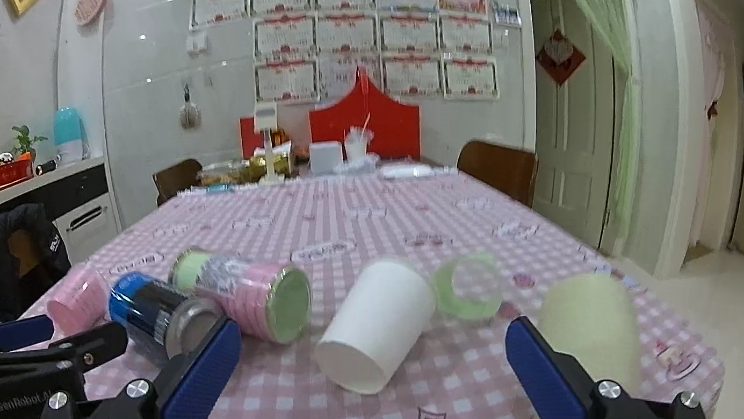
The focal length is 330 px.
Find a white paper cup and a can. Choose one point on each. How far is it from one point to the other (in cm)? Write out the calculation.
White paper cup: at (390, 306), depth ≈ 22.0 cm
Can: at (166, 322), depth ≈ 19.6 cm
Difference in the image plane ≈ 15.8 cm
Depth difference = 22.0 − 19.6 = 2.4 cm
Distance = √(difference in the image plane² + depth difference²) = √(15.8² + 2.4²) = 16.0 cm
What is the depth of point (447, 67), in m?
1.323
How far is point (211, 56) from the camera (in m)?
1.173
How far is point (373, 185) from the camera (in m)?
0.818
